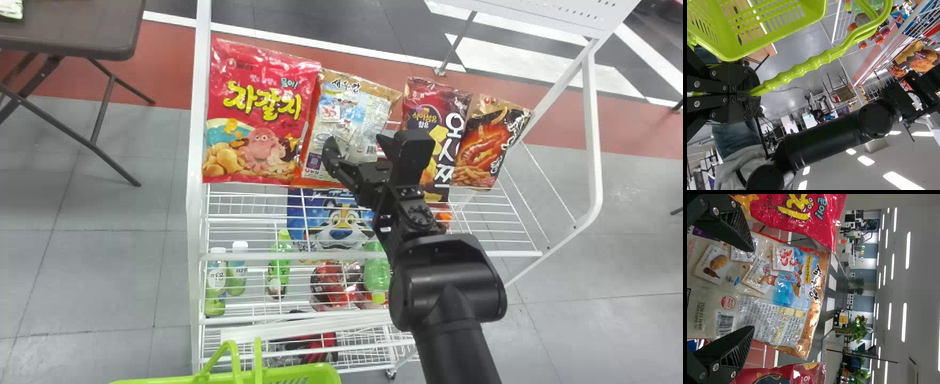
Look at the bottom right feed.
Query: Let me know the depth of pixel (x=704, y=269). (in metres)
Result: I'd say 0.17 meters.
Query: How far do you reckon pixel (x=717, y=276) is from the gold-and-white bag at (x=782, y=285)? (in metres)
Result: I get 0.07 meters.
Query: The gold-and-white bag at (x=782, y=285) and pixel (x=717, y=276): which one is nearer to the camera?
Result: The nearer one is pixel (x=717, y=276).
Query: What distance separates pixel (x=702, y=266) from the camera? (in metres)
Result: Looks like 0.17 meters.
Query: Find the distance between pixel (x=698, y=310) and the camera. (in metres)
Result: Roughly 0.17 meters.
